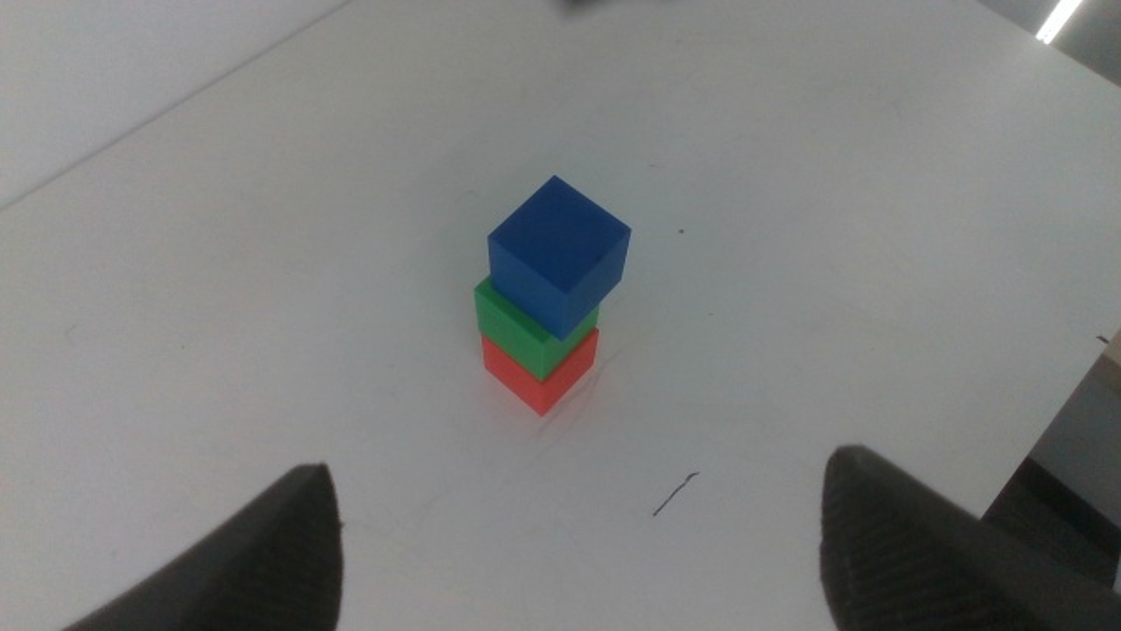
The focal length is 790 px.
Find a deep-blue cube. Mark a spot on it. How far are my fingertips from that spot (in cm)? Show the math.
Where the fingertips would meet: at (586, 522), depth ≈ 11.9 cm
Deep-blue cube: at (557, 244), depth ≈ 38.2 cm
Forward = object depth - fingertip depth = 38.2 - 11.9 = 26.3 cm
Right of the fingertips ≈ -0.5 cm
Down from the fingertips ≈ -6.5 cm
Distance = sqrt(forward^2 + right^2 + down^2) = sqrt(26.3^2 + (-0.5)^2 + (-6.5)^2) = 27.1 cm
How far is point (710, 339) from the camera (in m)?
0.530
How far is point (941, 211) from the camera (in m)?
0.578
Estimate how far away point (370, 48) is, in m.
0.682
